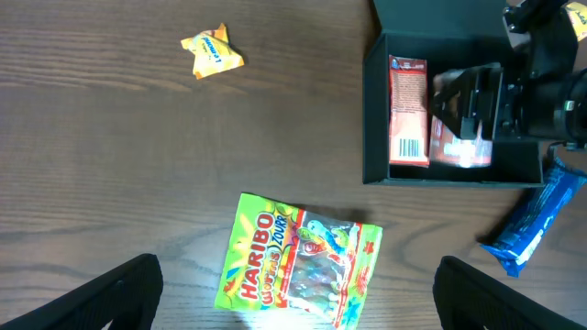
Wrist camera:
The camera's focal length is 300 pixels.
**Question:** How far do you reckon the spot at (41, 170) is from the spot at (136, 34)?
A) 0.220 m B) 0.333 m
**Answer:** A

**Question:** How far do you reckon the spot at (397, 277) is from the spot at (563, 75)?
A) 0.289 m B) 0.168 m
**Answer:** A

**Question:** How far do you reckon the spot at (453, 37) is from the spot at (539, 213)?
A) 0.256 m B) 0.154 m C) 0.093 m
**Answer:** A

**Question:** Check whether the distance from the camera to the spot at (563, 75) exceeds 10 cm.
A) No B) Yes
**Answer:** B

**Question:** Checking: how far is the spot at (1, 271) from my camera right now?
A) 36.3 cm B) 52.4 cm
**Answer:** A

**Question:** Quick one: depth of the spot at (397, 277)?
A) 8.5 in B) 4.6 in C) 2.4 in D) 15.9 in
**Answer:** D

